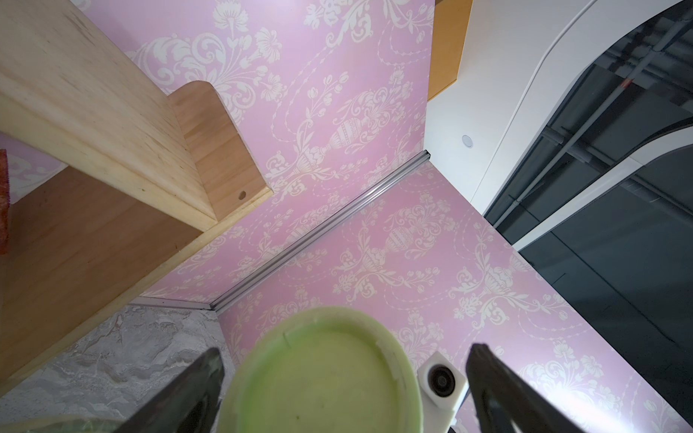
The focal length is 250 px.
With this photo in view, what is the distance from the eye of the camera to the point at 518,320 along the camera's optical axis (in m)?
0.737

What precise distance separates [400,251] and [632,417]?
0.669m

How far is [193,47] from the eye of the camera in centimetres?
35.4

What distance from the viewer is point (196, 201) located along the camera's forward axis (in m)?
0.199

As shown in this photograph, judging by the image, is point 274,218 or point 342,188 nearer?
point 274,218

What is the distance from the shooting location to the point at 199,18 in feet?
1.102

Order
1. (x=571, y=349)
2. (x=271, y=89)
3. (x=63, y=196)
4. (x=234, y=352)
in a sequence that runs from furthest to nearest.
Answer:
(x=234, y=352), (x=571, y=349), (x=271, y=89), (x=63, y=196)

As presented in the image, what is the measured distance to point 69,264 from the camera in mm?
235

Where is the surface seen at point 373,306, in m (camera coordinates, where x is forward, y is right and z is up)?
(0.835, 0.088, -0.280)

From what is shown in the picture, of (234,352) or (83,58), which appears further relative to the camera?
(234,352)

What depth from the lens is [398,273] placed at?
0.856 meters

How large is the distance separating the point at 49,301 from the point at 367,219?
0.800 meters

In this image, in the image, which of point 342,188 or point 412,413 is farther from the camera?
point 342,188

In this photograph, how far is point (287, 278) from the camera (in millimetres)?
927

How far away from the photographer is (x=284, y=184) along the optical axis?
0.671 metres

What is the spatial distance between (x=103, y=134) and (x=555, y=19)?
6.485ft

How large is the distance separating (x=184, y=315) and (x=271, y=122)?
0.605 m

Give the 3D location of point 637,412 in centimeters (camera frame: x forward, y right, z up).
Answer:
(61.9, 71.1, -44.8)

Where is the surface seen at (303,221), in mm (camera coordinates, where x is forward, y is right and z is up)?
(860, -147, -15)

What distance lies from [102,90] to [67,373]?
0.523 meters

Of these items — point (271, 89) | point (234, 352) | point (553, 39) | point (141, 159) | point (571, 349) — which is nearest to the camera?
point (141, 159)

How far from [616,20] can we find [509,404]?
6.098 feet

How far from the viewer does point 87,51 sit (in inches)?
7.40
